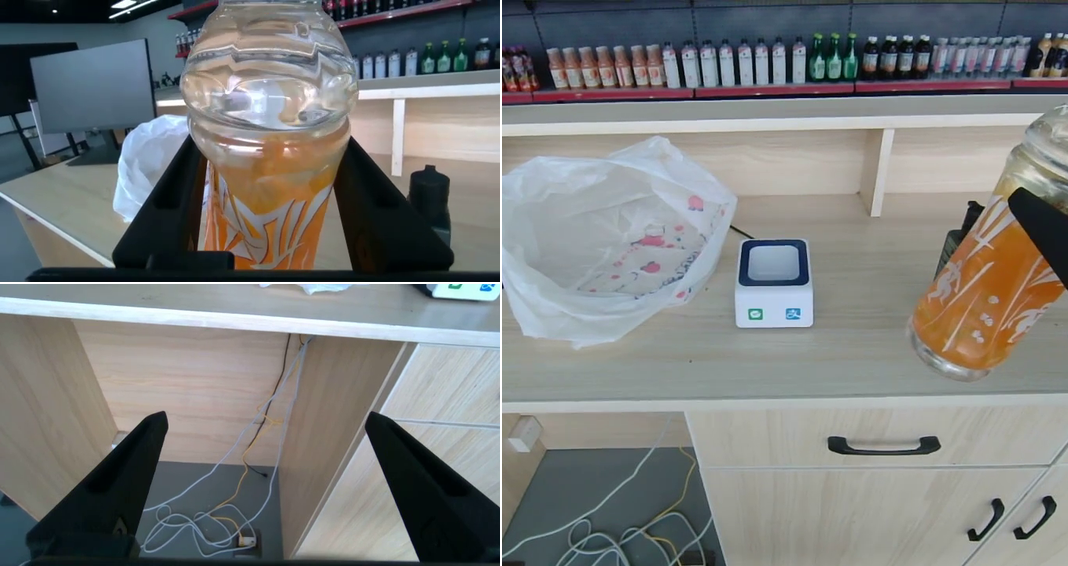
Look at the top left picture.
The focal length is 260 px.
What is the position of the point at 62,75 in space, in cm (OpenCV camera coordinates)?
(-72.7, -25.8, 99.3)

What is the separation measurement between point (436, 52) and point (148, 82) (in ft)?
6.071

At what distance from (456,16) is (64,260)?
2.570 m

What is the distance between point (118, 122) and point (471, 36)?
85.08 inches

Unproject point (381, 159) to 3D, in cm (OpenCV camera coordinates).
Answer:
(30.9, 4.2, 59.3)

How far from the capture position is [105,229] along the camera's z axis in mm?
500

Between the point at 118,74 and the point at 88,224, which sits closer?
the point at 88,224

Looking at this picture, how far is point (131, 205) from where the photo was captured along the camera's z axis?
20.30 inches

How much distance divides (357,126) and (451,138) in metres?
0.187

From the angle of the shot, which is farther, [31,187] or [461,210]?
[31,187]

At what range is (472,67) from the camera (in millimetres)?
1615

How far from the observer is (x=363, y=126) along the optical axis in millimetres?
622

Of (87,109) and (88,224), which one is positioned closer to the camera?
(88,224)

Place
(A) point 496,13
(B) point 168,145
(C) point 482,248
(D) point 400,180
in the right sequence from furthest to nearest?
1. (A) point 496,13
2. (B) point 168,145
3. (D) point 400,180
4. (C) point 482,248

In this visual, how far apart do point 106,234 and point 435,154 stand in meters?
0.695

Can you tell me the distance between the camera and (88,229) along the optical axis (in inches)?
20.14

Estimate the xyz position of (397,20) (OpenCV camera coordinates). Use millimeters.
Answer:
(1085, -884, 1841)

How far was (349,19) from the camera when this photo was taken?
182.5 centimetres

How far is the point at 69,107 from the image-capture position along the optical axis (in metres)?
1.019

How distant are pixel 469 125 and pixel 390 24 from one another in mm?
1724

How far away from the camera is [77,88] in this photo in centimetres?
98.4

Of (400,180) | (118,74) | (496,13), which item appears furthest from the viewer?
(496,13)

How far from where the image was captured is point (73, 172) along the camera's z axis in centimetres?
88.3
